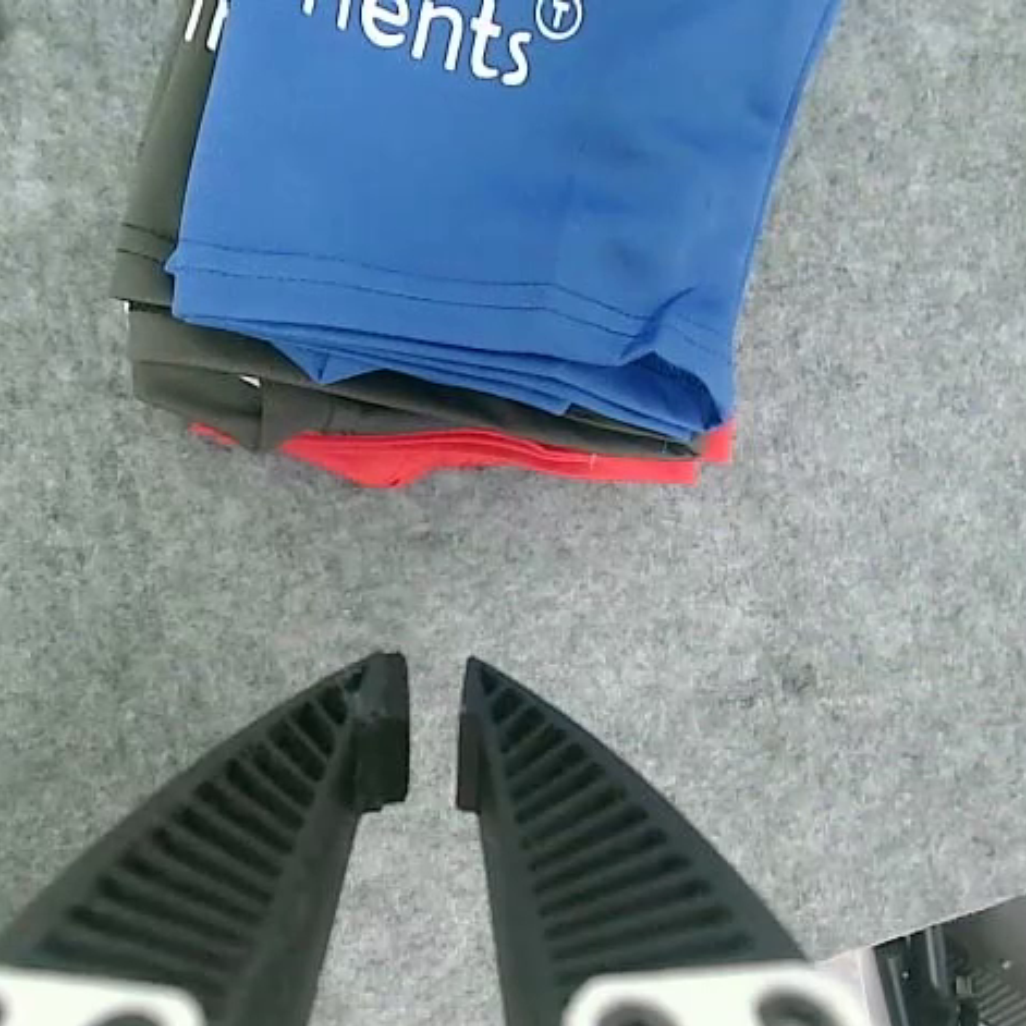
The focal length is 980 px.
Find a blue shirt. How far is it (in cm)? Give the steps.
Location: (493, 177)
Edge pixels: (201, 130), (760, 219)
Span in pixels = sqrt((760 - 201)^2 + (219 - 130)^2) = 566 px
True span: about 14.1 cm
Depth = focal length * true span / span in pixels = 980 * 14.1 / 566 = 24.4 cm
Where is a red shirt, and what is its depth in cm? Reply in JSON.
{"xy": [471, 456], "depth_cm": 27.3}
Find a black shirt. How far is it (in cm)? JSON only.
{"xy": [190, 360], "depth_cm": 24.1}
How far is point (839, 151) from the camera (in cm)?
31.8
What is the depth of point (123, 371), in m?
0.268
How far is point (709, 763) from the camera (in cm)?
32.5
